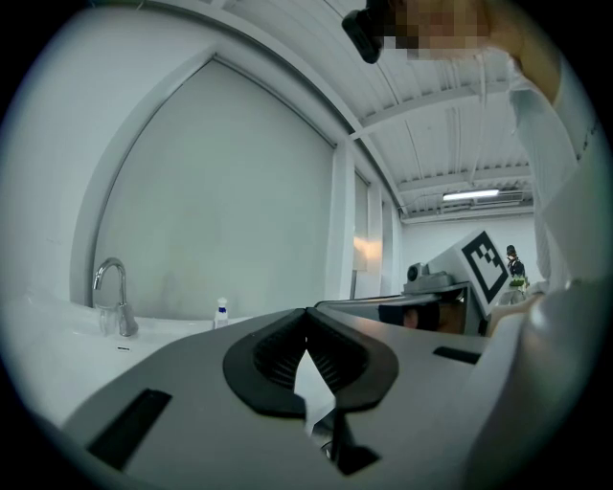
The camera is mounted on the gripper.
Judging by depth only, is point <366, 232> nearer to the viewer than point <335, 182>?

Nope.

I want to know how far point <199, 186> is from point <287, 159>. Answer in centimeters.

Approx. 68 centimetres.

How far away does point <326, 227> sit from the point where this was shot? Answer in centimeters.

Approx. 133 centimetres.

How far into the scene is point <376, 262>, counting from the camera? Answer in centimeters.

Approx. 194 centimetres.

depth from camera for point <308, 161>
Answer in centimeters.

Approx. 120 centimetres.

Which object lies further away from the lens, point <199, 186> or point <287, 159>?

Point <287, 159>.

